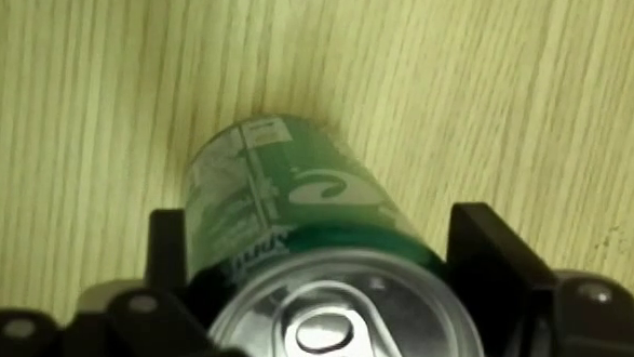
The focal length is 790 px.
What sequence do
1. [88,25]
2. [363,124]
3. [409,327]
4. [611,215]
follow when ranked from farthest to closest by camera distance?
[611,215]
[363,124]
[88,25]
[409,327]

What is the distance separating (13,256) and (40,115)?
5.1 centimetres

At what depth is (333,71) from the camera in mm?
256

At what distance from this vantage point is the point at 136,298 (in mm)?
122

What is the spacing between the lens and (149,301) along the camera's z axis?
4.80 inches

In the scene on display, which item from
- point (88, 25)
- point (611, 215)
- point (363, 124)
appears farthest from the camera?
point (611, 215)

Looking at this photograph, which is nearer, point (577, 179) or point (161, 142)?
point (161, 142)

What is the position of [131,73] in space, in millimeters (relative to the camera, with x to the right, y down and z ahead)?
(-58, -33, 241)

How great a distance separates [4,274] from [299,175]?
0.128 meters

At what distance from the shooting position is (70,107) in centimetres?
24.1

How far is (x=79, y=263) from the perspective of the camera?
10.19 inches

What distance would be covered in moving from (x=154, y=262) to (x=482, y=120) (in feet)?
0.525

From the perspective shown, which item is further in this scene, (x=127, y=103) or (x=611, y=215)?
(x=611, y=215)

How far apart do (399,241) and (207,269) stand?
0.037 m

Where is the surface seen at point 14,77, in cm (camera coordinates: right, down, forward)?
(-9.3, -3.2, 23.4)

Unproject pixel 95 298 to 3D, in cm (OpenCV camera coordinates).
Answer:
(-3.8, 2.1, 13.2)

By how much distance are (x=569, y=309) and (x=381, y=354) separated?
1.40 inches

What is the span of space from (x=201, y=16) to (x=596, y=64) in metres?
0.129

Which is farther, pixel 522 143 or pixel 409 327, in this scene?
pixel 522 143

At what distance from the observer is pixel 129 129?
247 mm

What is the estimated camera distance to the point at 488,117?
0.273 meters

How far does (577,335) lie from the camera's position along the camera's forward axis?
0.121 metres

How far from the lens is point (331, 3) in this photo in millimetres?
249
